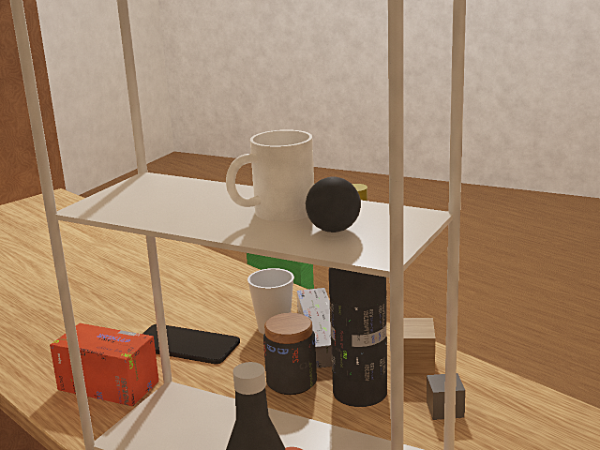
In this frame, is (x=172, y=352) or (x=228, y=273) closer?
(x=172, y=352)

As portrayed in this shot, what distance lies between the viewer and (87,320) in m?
1.394

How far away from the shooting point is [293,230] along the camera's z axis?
33.85 inches

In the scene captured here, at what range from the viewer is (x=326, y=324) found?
49.76 inches

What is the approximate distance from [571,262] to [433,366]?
251.1 centimetres

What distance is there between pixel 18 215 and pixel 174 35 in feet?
11.067

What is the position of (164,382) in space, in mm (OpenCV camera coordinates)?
(-195, 226, 1186)

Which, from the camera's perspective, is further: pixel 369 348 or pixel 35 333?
pixel 35 333

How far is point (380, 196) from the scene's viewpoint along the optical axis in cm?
438.8

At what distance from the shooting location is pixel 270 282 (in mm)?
1343

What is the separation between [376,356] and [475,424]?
0.154 metres

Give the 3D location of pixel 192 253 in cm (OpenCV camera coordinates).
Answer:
(-21.3, 5.7, 164.2)

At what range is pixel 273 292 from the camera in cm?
127.6

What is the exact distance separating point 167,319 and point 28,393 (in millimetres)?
271

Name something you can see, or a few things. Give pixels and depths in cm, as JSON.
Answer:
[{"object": "jar", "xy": [290, 353], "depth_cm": 112.3}, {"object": "cup", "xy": [270, 296], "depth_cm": 128.0}]

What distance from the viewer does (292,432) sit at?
3.479 ft

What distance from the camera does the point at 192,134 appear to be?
5271 mm

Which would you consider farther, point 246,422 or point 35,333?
point 35,333
